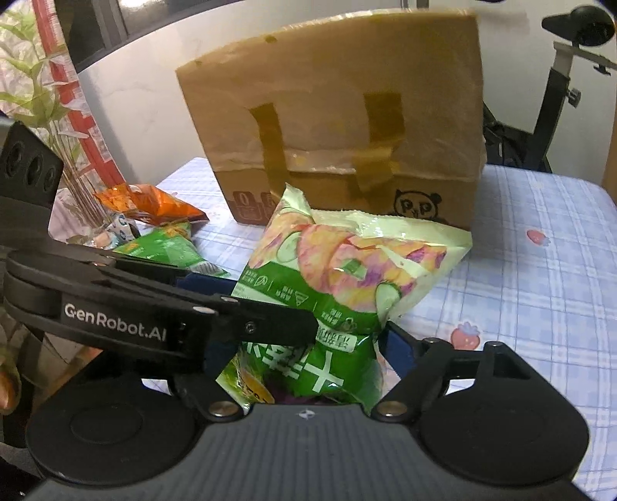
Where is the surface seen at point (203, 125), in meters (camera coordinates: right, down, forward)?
(-0.119, -0.149, 0.297)

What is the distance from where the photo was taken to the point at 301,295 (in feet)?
0.42

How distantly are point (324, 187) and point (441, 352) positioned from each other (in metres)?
0.22

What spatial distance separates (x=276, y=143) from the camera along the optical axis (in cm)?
26.9

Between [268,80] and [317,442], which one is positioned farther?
[268,80]

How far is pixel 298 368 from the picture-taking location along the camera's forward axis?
4.64 inches

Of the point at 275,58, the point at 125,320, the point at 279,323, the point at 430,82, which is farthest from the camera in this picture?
the point at 275,58

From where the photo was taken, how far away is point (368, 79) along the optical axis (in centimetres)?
18.9

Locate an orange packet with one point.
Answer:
(154, 206)

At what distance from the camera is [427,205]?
0.803 ft

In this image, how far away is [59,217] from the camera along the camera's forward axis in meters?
0.65

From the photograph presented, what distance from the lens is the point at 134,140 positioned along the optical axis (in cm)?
101.3

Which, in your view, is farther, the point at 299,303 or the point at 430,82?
the point at 430,82

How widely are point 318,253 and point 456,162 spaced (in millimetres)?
156

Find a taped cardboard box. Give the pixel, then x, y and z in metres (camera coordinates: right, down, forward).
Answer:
(339, 123), at (0.028, -0.110, 0.227)

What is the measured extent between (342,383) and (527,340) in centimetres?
18.0

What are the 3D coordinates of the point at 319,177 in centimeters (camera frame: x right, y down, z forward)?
(1.3, -7.5, 27.5)

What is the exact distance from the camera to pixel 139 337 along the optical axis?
7.3cm

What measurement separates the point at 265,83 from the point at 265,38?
0.04 m
